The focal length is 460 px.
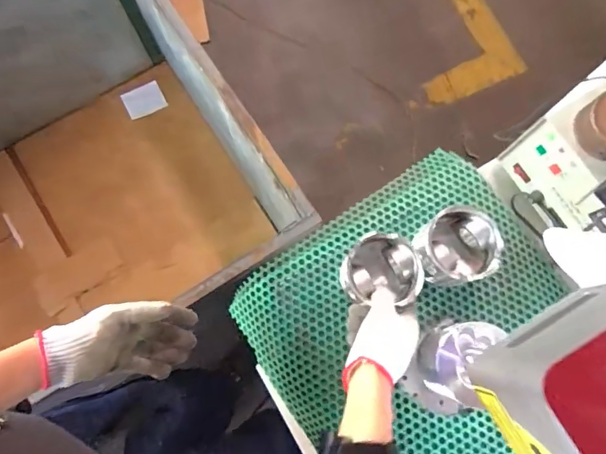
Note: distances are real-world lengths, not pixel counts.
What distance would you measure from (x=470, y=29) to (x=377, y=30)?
1.032 feet

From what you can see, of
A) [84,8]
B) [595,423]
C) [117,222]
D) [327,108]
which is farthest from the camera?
[327,108]

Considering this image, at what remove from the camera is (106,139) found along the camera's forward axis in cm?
122.6

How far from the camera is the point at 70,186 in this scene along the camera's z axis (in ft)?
3.931

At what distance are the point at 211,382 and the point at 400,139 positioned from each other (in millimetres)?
1002

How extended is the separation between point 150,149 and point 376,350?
0.944 m

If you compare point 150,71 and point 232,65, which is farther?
point 232,65

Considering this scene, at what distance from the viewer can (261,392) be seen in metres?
1.318

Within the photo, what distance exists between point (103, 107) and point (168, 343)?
3.023 ft

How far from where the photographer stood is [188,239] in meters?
1.170

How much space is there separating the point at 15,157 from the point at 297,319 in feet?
3.357

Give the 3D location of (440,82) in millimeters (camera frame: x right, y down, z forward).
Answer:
(471, -494, 1575)

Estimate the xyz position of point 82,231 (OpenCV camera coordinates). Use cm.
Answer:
(-57.2, 1.2, 119.7)

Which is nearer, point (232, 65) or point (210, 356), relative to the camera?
point (210, 356)

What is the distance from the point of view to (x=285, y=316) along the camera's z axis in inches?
24.29

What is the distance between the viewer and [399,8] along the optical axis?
1625 mm

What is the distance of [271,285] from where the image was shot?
24.68 inches

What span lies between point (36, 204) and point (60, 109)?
0.258 meters

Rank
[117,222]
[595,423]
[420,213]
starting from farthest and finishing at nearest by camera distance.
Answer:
1. [117,222]
2. [420,213]
3. [595,423]

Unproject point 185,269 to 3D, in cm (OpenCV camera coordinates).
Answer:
(-30.1, 10.8, 118.1)

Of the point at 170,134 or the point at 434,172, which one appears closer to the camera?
the point at 434,172

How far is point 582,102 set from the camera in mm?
554

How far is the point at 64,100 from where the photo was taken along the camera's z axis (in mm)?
1189
